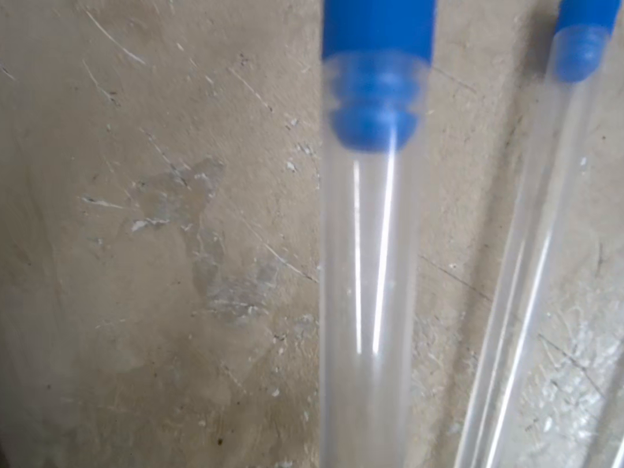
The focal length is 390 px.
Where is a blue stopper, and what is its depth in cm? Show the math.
Position in the image: (593, 2)
Edge pixels: (556, 24), (608, 39)
Size in the image = √((608 − 556)² + (39 − 24)²) = 54 px
Real size ≈ 1.5 cm
Distance from the camera = focal length × real size ÷ size in the image = 390 × 1.5 ÷ 54 = 10.8 cm
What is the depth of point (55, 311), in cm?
13.8
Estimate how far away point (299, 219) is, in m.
0.131
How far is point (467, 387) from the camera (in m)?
0.128
